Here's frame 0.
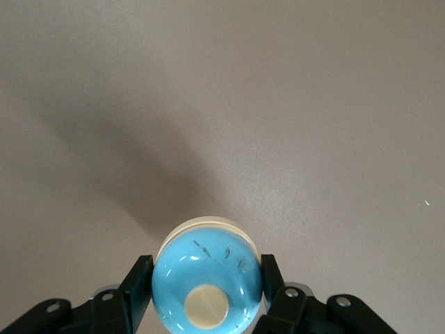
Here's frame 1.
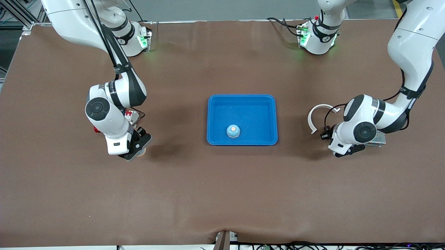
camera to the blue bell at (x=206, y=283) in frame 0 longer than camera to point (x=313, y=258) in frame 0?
No
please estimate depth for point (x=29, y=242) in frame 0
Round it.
23 cm
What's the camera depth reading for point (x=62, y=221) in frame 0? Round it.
23 cm
